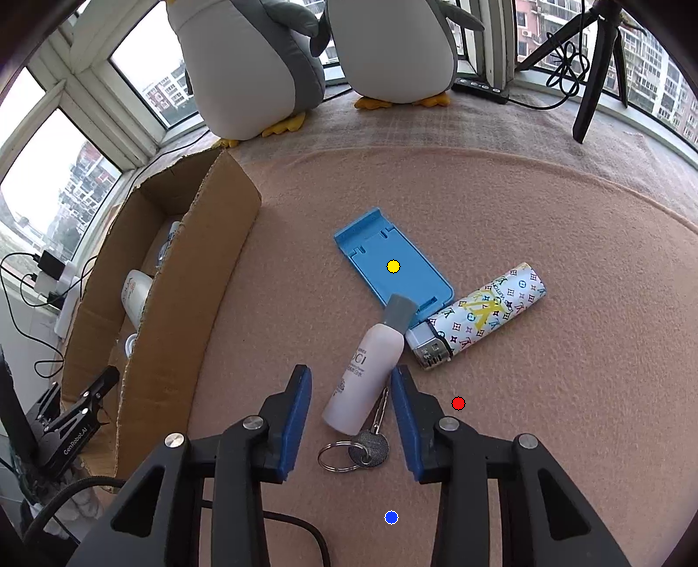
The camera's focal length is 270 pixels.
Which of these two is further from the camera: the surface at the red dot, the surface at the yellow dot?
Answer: The surface at the yellow dot.
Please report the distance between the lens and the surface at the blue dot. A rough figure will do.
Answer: 103 millimeters.
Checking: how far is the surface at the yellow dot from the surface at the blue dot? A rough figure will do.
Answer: 137 millimeters.
